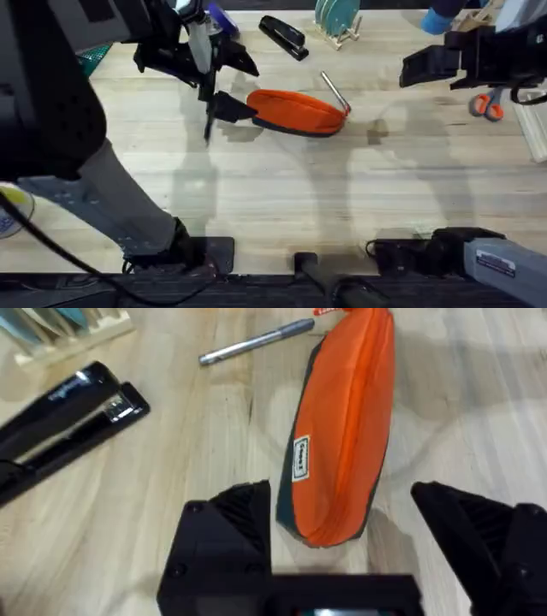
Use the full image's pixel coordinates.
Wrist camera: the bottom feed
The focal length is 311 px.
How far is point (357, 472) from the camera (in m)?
0.225
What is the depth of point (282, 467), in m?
0.301
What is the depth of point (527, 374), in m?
0.352
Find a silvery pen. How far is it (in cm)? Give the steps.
Position in the image: (256, 342)
Endpoints: (199, 361), (314, 321)
Apparent span = sqrt((314 - 199)^2 + (361 - 321)^2) = 122 px
Real span ≈ 14.2 cm
Distance = focal length * real span / apparent span = 311 * 14.2 / 122 = 36.2 cm
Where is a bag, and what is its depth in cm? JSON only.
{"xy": [343, 436], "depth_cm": 21.2}
